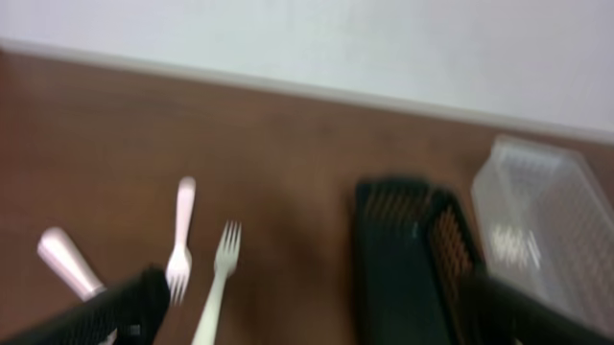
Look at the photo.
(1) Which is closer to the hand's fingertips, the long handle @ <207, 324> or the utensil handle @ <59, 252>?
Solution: The long handle.
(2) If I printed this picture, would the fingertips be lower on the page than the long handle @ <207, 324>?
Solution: No.
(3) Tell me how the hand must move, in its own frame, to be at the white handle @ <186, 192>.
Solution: 6.5 inches to the left, then 5.4 inches down, then 11.6 inches forward.
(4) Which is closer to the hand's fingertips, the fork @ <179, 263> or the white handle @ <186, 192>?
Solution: The fork.
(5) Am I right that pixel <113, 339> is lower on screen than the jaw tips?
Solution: Yes.
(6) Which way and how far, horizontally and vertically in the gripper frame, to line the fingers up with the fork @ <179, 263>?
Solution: 5.8 inches to the left, then 7.0 inches down.
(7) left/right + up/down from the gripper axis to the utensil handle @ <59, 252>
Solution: 11.0 inches to the left, then 6.3 inches down.
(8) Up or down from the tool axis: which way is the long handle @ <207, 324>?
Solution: Down.
